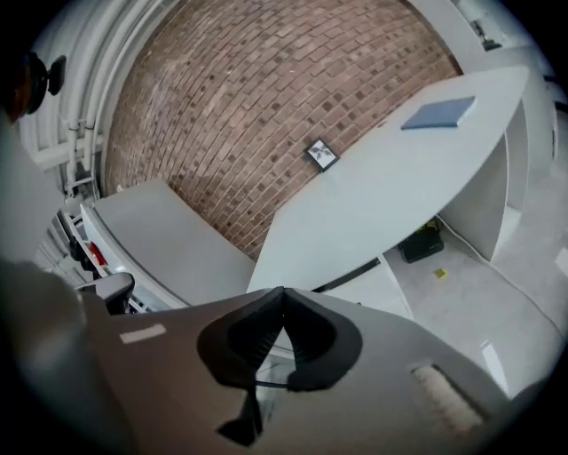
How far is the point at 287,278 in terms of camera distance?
26.8 centimetres

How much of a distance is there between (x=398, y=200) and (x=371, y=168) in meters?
0.17

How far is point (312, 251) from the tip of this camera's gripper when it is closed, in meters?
0.18

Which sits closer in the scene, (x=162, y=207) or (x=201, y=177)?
(x=162, y=207)

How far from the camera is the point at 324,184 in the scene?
496mm

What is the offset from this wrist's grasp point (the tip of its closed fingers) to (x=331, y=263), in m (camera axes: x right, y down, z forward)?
(0.083, 0.011, 0.100)

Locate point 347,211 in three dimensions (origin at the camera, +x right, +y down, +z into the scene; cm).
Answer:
(13.4, -2.7, 27.0)

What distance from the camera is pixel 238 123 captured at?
22.30 inches

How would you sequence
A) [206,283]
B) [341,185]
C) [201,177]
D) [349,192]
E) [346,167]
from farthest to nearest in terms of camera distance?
[201,177] > [206,283] > [346,167] > [341,185] > [349,192]

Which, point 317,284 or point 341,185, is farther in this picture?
point 341,185

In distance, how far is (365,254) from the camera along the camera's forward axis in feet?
0.55

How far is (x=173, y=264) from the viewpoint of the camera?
498mm

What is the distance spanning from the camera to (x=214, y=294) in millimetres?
570

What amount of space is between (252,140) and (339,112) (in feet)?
1.47

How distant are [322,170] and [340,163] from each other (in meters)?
0.10

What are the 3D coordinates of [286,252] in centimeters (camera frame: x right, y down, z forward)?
(0.5, 7.7, 35.0)

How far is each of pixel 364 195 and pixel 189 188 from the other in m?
0.96

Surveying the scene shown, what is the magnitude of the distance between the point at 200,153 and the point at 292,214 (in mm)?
647

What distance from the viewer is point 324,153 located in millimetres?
578

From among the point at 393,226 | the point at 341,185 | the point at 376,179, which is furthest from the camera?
the point at 341,185

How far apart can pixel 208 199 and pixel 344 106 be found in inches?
36.50

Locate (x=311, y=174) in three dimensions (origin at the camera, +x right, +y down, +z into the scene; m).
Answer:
(0.143, -0.256, 0.670)

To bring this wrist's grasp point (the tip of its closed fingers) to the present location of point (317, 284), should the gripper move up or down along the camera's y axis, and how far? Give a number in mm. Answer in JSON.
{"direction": "down", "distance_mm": 43}

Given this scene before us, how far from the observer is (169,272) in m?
0.47

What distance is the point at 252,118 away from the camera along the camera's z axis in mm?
554

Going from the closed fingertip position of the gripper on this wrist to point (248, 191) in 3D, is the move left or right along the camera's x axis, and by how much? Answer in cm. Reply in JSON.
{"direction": "left", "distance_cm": 20.2}

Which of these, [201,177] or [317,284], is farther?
[201,177]
